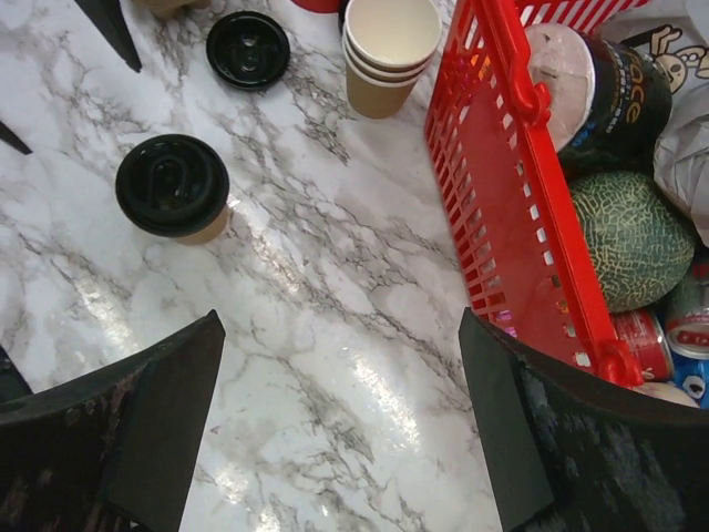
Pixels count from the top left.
proximity winner the spot at pixel (305, 238) vs the spot at pixel (456, 159)	the spot at pixel (456, 159)
proximity winner the spot at pixel (55, 249) vs the spot at pixel (491, 356)	the spot at pixel (491, 356)
proximity winner the spot at pixel (350, 328) vs the spot at pixel (654, 329)	the spot at pixel (654, 329)
distance from camera to the spot at pixel (607, 470)	6.3 centimetres
